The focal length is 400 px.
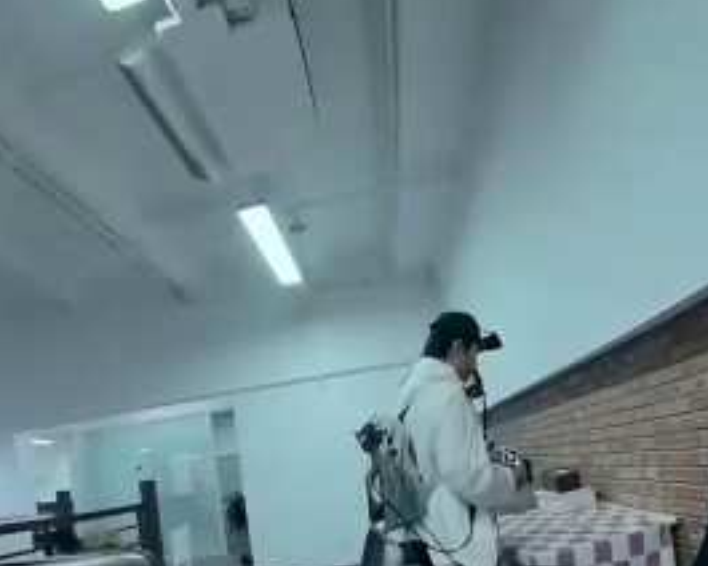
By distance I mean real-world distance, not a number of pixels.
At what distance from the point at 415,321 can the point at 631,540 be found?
329.8 cm

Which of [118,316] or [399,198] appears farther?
[118,316]

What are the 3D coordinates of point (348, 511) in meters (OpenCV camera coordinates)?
(-0.045, 2.227, 3.527)

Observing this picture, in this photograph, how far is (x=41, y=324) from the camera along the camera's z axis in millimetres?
4441

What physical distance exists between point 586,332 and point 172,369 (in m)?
4.132

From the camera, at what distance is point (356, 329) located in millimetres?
4291

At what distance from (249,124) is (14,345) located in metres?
4.746

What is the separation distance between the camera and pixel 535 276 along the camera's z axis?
1.980 metres

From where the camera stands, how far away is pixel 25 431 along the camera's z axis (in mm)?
3922

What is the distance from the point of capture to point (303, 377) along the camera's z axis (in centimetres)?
412.8

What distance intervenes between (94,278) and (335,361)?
9.103 feet

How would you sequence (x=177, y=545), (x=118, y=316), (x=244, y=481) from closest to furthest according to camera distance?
(x=177, y=545)
(x=244, y=481)
(x=118, y=316)

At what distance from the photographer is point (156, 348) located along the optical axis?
4.349m

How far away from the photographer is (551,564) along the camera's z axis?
39.98 inches

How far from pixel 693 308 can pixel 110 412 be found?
5.141 m

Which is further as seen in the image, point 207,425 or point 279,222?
point 207,425

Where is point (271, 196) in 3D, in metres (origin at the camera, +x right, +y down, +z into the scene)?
(-0.654, -0.709, 3.297)

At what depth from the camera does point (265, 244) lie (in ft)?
10.262

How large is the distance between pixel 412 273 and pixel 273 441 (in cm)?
236.4

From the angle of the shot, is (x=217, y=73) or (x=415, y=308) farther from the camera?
(x=415, y=308)

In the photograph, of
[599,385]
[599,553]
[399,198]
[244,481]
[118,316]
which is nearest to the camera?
[599,553]

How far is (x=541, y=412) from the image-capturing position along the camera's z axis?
2325mm

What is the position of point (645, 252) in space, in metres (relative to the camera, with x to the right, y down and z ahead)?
(0.893, -0.140, 1.137)
